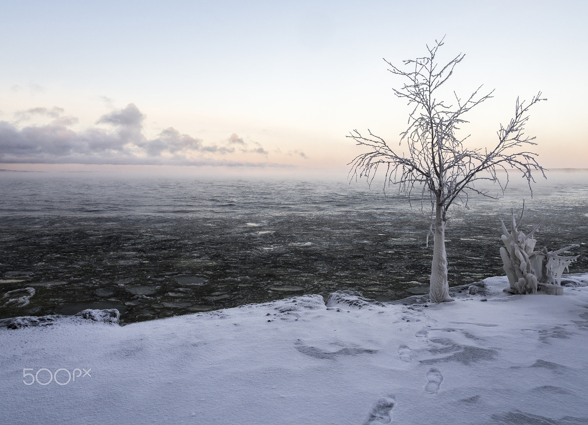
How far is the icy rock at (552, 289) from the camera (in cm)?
487.5
